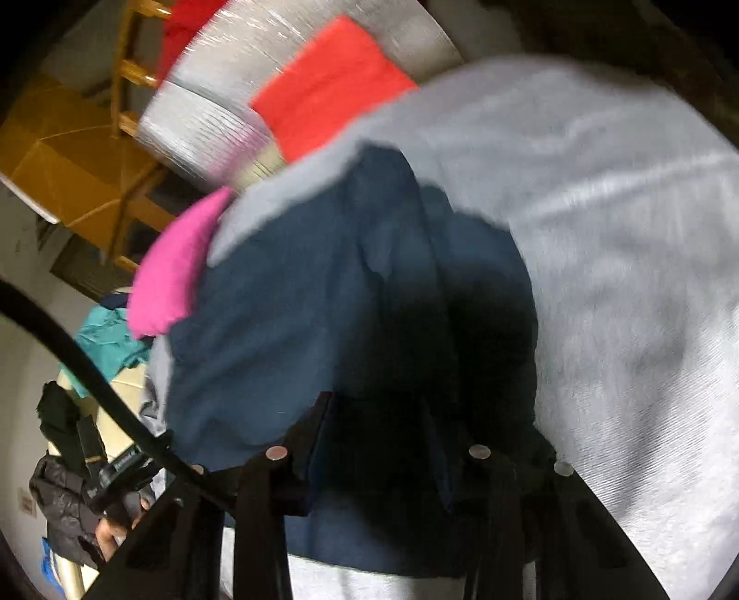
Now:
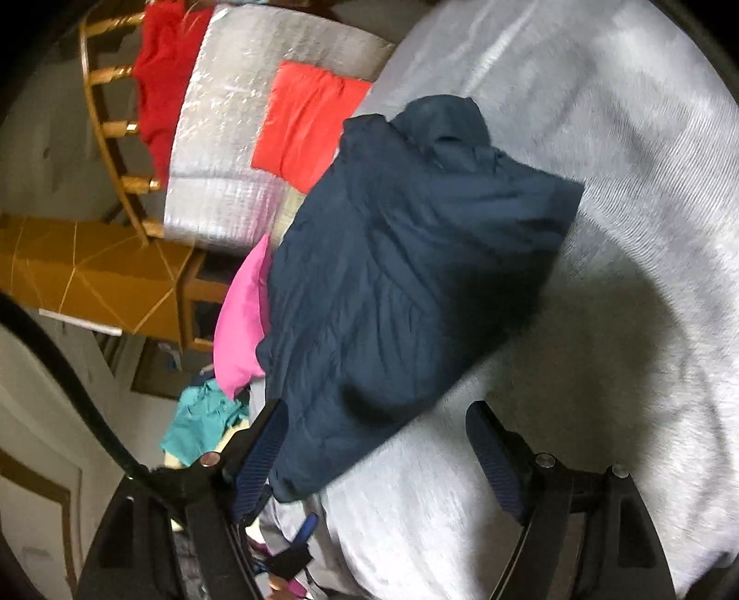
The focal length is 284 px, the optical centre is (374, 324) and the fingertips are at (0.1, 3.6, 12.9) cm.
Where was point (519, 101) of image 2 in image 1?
[577, 292]
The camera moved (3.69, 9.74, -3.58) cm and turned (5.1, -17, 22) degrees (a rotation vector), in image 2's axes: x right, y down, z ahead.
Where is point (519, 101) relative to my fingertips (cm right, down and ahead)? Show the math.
Match in image 1: (577, 292)
Lens distortion: large, but it mostly cancels out here
Corrected for the turn = (577, 292) rotated by (-5.1, 17, -22) degrees = (701, 197)
Shift in x = 701 - 519 = 182 px
Pixels from centre = 701 - 374 = 327 px
Depth = (focal length * move right - pixels from centre * move ahead) / shift = (284 * 3.69 - 327 * (-3.58)) / 182 = (1047.96 - (-1170.66)) / 182 = 2218.62 / 182 = 12.2 cm
Right of the camera ≈ 9.4 cm
Down from the camera ≈ -14.4 cm
From the fingertips = (right, down, depth) - fingertips = (9.4, -14.4, 12.2) - (0.1, 3.6, 12.9) = (9.3, -18.0, -0.7) cm
Between the fingers? no
